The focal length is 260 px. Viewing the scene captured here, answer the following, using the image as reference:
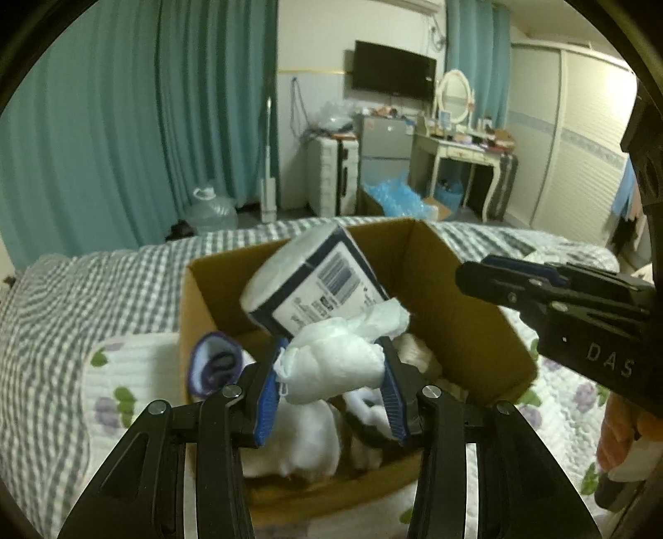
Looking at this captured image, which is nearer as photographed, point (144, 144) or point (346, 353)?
point (346, 353)

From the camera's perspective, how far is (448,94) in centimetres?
161.0

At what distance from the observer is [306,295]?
159 millimetres

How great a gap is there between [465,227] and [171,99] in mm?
2033

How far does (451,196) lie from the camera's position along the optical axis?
1.806m

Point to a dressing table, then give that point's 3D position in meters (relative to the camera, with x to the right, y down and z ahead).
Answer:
[460, 154], at (1.014, -0.964, 1.616)

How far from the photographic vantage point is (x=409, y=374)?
86 millimetres

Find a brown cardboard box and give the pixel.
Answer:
[456, 290]

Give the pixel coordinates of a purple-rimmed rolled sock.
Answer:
[216,365]

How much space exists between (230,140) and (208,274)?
1.887 metres

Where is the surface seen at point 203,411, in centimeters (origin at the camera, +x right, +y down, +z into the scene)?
(-3.8, 4.0, 6.4)

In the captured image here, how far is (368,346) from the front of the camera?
10.3 cm

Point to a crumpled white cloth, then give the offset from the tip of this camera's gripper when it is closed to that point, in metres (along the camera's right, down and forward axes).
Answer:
[332,365], offset (0.001, -0.001, -0.035)

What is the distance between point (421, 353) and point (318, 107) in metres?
1.947

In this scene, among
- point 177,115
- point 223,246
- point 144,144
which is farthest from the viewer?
point 177,115

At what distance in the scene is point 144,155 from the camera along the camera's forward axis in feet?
3.886

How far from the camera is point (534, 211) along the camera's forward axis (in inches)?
70.19

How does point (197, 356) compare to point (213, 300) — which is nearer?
point (197, 356)

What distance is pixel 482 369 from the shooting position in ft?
0.575

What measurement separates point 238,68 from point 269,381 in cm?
210.5

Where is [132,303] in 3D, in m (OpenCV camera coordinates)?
(-0.268, 0.034, 0.273)
